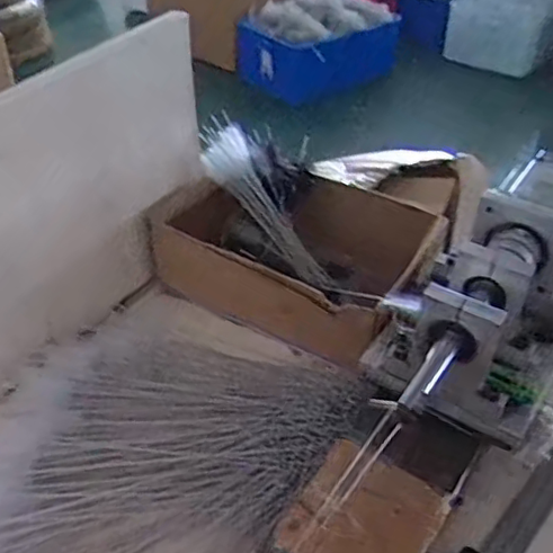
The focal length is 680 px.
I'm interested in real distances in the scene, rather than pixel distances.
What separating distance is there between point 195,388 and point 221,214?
233 millimetres

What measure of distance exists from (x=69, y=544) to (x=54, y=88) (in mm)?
390

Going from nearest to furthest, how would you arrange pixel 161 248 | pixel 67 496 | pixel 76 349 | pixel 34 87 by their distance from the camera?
pixel 67 496 < pixel 34 87 < pixel 76 349 < pixel 161 248

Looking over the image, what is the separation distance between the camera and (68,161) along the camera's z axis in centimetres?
65.5

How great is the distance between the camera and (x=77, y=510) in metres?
0.525

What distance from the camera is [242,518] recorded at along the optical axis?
0.553 meters

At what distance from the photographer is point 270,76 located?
2661 mm

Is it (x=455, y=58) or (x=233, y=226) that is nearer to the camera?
(x=233, y=226)

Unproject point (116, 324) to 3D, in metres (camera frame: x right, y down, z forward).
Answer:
(-0.166, 0.050, 0.696)

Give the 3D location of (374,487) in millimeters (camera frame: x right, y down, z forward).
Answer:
(77, 165, 527)

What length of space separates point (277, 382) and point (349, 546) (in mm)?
202

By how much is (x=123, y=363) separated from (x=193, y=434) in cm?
11.4

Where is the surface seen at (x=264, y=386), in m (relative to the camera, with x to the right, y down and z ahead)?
(-0.012, 0.107, 0.654)

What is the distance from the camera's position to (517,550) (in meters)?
0.534

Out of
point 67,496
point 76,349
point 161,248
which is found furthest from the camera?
point 161,248

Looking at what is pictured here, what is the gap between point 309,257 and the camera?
73.4 centimetres

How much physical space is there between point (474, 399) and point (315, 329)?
17.8 cm

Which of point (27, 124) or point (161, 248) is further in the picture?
point (161, 248)

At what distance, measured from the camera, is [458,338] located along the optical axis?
0.514 metres

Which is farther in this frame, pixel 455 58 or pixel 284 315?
pixel 455 58

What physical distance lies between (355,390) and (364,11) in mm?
2303

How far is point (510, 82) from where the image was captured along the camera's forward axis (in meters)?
2.734

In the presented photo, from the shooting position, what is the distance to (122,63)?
659 millimetres
